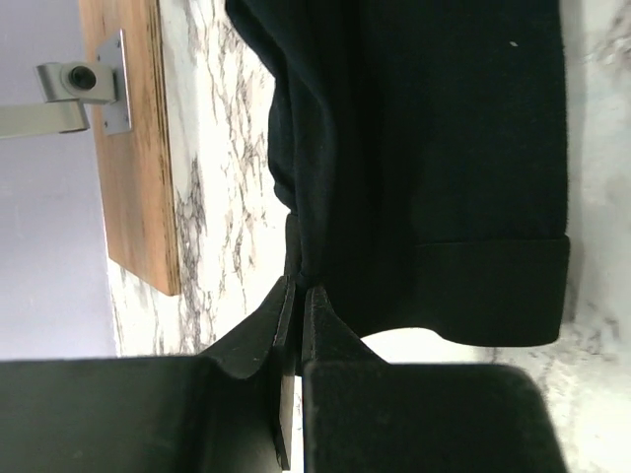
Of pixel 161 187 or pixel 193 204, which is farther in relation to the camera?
pixel 161 187

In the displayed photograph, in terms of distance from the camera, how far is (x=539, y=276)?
14.4 centimetres

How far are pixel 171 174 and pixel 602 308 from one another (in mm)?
362

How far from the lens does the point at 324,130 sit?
0.17 metres

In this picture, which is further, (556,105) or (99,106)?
(99,106)

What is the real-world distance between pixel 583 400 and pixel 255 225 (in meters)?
0.22

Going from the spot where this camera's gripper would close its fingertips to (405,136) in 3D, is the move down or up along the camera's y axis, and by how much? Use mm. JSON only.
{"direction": "up", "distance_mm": 66}

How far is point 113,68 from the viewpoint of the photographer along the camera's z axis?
0.41 meters

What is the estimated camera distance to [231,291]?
32.9 cm

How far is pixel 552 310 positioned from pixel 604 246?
0.03 meters

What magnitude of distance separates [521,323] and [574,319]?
18 mm

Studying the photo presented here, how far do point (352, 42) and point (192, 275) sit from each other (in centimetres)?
28.1

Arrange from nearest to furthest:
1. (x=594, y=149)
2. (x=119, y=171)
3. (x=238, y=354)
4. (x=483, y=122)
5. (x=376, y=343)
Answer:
(x=238, y=354)
(x=594, y=149)
(x=483, y=122)
(x=376, y=343)
(x=119, y=171)

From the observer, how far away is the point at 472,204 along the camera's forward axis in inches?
6.23

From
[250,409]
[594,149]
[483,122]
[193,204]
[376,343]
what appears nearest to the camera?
[250,409]

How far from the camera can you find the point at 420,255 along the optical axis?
17.5 cm

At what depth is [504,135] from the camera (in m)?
0.15

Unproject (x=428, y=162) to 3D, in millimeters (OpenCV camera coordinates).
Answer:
(48, -35, 168)

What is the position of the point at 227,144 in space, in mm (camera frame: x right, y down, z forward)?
(-71, -75, 299)

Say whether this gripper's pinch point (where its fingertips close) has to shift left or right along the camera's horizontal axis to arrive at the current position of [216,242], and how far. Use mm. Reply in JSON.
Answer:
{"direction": "left", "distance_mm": 82}

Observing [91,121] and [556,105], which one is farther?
[91,121]

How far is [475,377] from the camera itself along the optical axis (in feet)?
0.11

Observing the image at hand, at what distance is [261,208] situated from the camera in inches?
10.90

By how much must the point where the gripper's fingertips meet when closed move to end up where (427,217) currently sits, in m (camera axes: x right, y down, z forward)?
(0.055, -0.029, 0.023)

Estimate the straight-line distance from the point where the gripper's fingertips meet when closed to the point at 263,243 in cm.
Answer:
13.9

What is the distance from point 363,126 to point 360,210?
0.04 m

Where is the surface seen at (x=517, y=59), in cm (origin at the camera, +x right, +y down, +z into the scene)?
(7.3, -6.6, 13.9)
